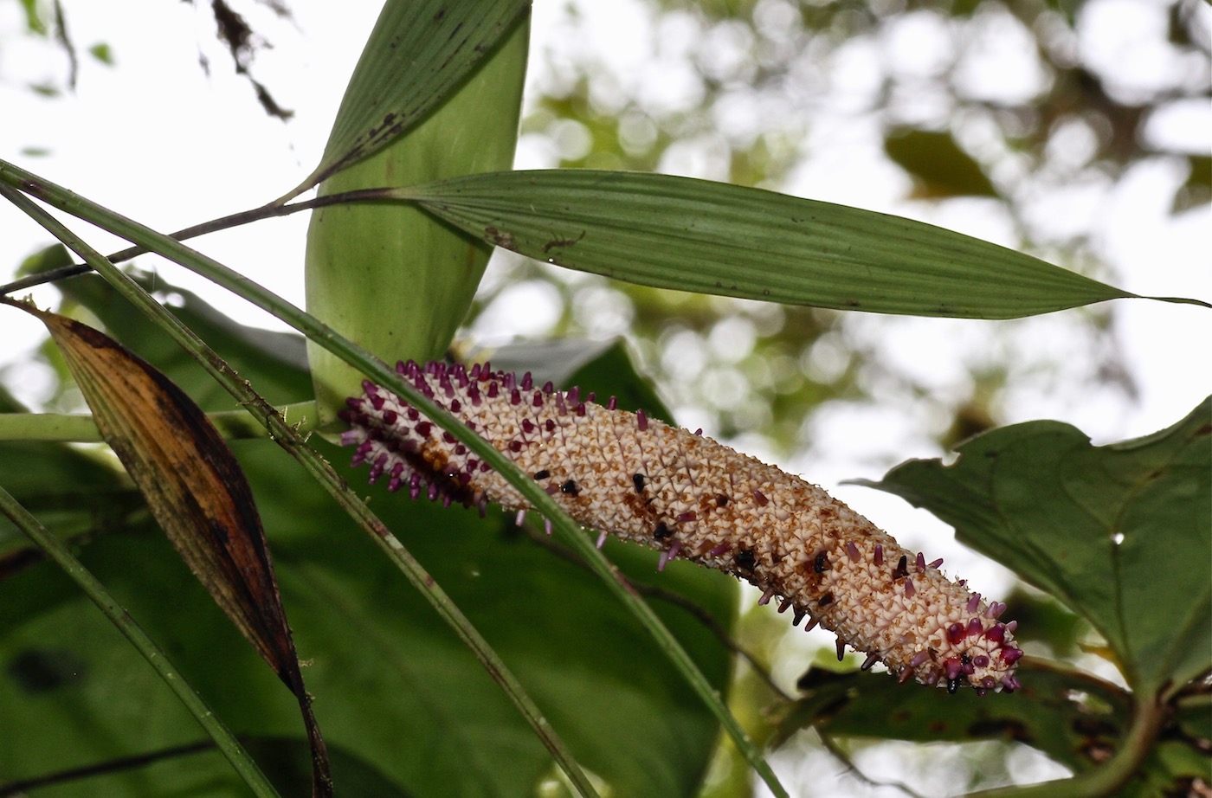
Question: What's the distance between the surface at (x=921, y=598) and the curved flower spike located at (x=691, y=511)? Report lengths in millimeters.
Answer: Around 39 mm, point to point.

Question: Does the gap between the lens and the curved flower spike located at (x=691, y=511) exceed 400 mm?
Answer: no

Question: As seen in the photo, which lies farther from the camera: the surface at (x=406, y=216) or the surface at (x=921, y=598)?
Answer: I'd go with the surface at (x=406, y=216).

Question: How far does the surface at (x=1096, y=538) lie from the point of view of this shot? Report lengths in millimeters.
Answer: Close to 305 mm.

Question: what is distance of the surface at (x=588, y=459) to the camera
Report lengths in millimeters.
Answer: Approximately 245 mm.

